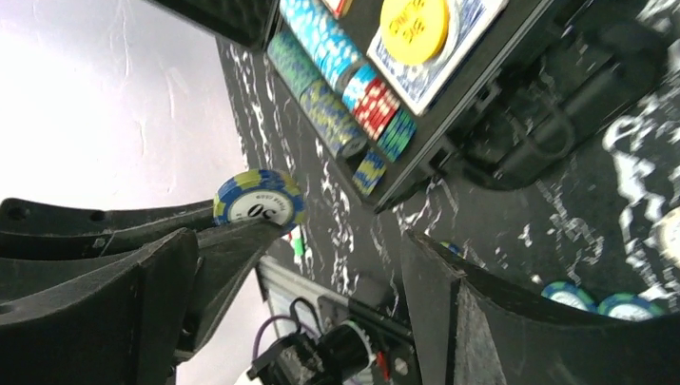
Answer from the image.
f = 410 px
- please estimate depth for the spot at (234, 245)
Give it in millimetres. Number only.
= 175
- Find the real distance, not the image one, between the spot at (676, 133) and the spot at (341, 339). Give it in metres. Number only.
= 0.399
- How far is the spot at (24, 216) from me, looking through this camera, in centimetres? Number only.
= 17.4
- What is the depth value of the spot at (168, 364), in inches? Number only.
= 4.7
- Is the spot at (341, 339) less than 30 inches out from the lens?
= yes
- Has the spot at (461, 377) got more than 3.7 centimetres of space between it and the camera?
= yes
